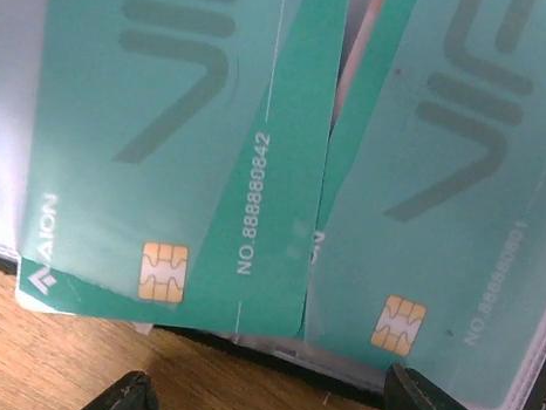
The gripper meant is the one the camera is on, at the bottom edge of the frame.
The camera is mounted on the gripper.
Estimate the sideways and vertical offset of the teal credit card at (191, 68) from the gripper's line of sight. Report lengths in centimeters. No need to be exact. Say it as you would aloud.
Left: one centimetre / up: six centimetres
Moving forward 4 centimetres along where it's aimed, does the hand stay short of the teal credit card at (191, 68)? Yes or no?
No
